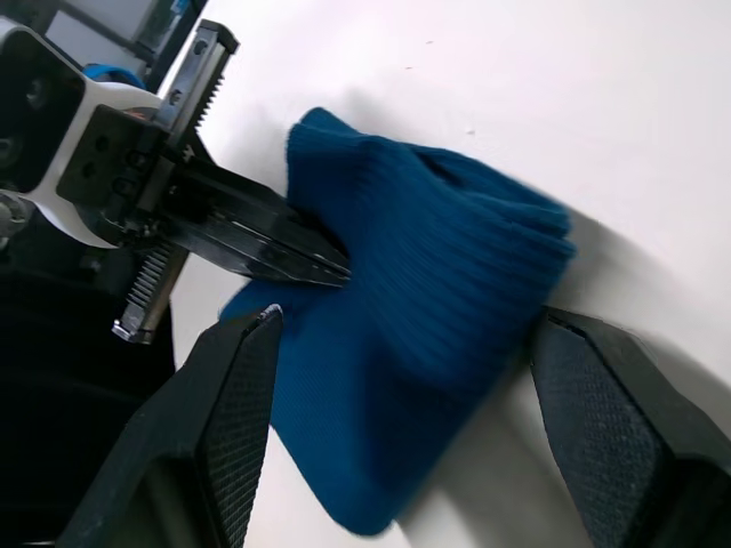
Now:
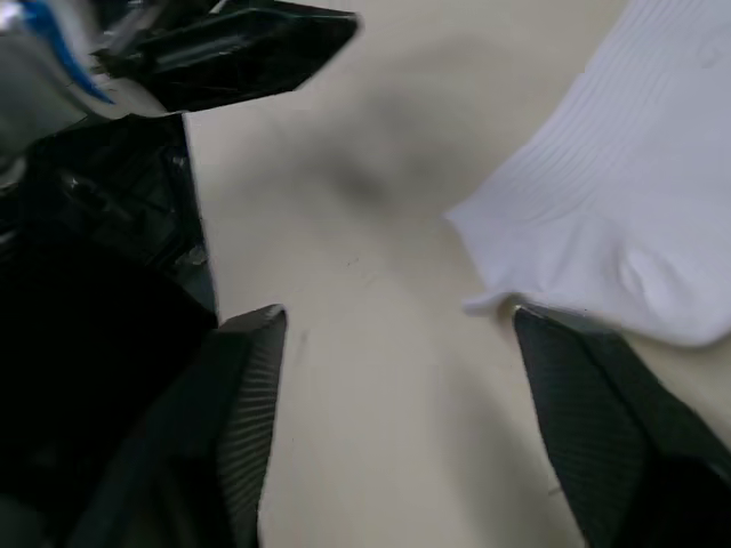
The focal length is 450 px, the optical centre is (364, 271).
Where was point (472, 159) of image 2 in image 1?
hidden
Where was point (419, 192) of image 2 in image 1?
hidden
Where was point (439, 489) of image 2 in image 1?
out of view
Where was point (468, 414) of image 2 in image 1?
out of view
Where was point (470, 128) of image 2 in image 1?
hidden
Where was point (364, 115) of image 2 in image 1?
hidden
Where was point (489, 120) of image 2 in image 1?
hidden
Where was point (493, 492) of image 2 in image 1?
out of view
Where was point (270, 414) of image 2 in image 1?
on the gripper
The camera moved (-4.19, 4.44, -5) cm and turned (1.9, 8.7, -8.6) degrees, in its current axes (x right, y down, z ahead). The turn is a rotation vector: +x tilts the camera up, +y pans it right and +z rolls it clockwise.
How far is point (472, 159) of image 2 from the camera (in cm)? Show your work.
In image 1: hidden, so can't triangulate
Depth ≈ 18.6 cm
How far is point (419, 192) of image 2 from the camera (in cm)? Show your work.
In image 1: hidden, so can't triangulate
Depth ≈ 19.5 cm
